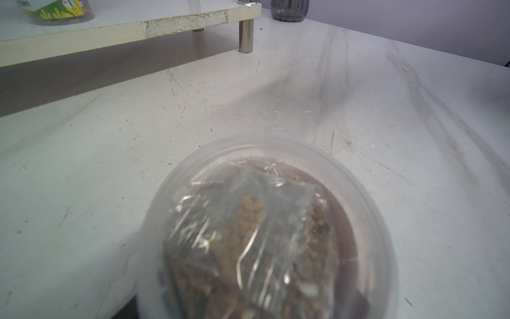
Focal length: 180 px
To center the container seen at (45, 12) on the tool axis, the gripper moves 18.2 centimetres to the left and 12.4 centimetres up.
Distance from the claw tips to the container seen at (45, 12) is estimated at 25.7 centimetres.
